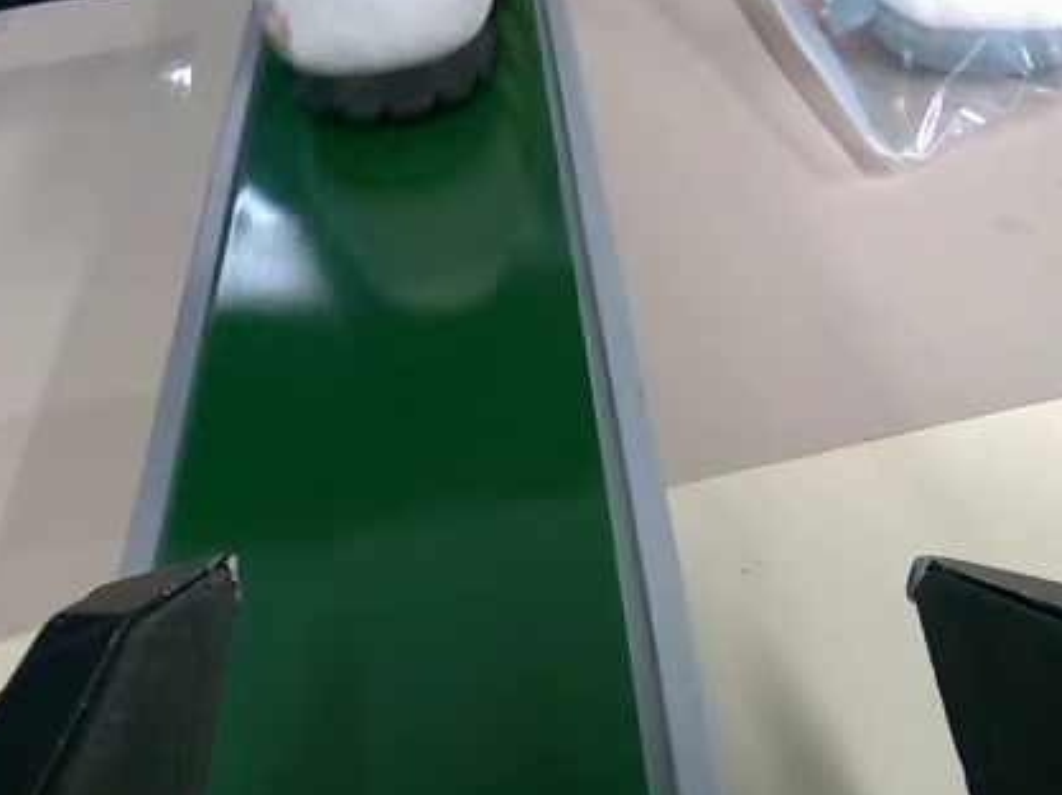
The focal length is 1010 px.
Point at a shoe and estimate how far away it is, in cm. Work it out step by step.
Position in the image: (375, 3)
Edges: (263, 24), (492, 24)
Span in pixels = 492 − 263 = 229 px
Actual span ≈ 5.9 cm
Distance from the camera = focal length × actual span ÷ span in pixels = 1010 × 5.9 ÷ 229 = 26.0 cm
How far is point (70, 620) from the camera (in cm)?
7.9
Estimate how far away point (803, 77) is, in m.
0.345
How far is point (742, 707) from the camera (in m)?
0.200
